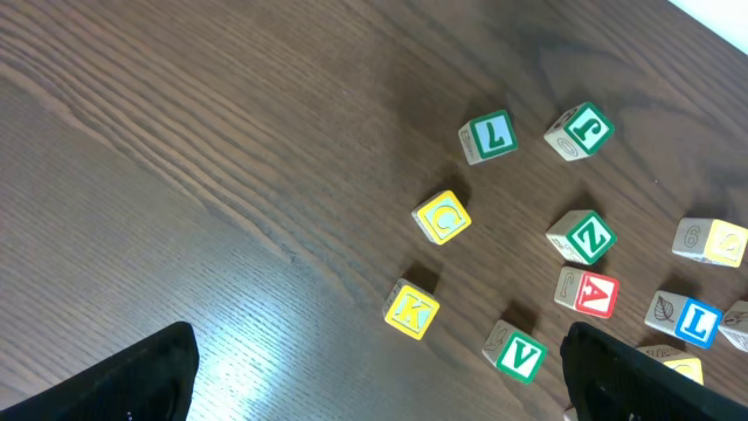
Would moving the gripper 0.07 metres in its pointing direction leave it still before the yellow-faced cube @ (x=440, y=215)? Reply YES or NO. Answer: YES
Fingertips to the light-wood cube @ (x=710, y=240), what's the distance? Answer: 0.316 metres
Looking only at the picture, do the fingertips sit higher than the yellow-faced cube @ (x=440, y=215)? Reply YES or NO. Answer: NO
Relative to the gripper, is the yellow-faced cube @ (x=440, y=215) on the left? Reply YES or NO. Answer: NO
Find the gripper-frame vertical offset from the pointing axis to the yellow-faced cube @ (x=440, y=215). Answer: 0.051 metres down
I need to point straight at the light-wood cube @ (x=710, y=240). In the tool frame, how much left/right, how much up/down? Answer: 0.252 metres right; 0.073 metres down
